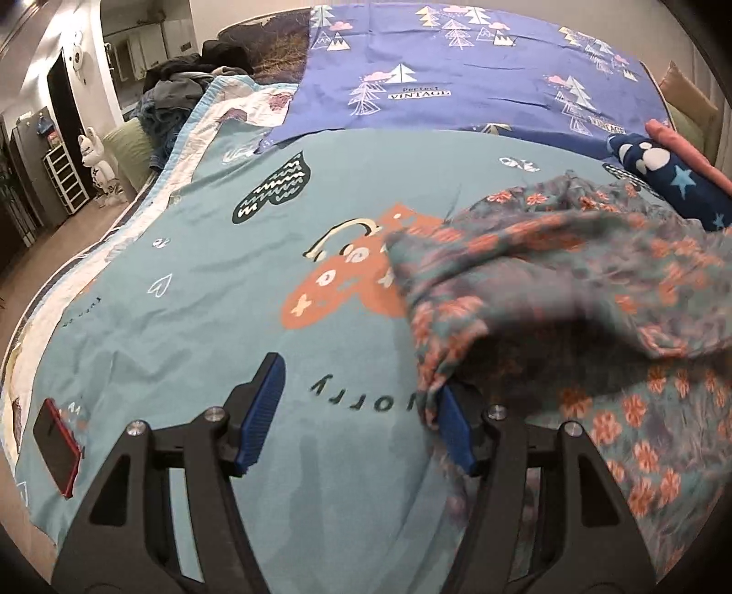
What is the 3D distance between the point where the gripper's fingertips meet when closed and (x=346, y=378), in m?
0.023

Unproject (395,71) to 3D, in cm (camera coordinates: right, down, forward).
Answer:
(12.7, -66.9, 66.9)

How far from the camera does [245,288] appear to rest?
275mm

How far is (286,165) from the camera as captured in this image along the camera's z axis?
1.469 ft

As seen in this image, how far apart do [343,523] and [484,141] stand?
0.416m

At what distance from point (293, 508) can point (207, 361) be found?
0.160 m

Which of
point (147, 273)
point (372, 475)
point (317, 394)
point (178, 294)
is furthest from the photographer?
point (147, 273)

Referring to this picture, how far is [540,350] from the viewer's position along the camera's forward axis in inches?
4.12

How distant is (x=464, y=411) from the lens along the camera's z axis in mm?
78

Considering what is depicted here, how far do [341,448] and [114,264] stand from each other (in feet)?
1.837

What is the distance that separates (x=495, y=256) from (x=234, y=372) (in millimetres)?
192

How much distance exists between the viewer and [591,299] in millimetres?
86

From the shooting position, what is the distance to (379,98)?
62.2cm

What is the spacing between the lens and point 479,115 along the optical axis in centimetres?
50.7

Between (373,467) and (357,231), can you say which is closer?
(373,467)

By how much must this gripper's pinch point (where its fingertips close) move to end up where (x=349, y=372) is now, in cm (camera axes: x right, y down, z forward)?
(-0.2, 1.1, 2.0)

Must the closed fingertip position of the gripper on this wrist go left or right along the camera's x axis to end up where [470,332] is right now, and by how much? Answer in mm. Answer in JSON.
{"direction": "right", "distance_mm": 42}

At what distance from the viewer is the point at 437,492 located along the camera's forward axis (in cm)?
8.9

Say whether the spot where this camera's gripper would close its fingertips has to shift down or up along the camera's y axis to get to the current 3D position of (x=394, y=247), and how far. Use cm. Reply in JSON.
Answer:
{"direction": "up", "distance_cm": 6.0}

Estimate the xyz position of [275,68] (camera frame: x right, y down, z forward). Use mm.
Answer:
(-300, -833, 790)

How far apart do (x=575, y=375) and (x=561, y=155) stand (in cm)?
36.0

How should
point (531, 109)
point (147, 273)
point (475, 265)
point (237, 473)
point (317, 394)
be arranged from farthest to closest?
point (531, 109)
point (147, 273)
point (317, 394)
point (475, 265)
point (237, 473)

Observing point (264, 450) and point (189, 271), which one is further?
point (189, 271)

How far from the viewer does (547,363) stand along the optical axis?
10.2cm

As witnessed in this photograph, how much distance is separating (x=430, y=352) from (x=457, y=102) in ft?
2.268

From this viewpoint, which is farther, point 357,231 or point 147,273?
point 147,273

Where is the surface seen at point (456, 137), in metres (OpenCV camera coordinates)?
(0.143, -0.213, 0.335)
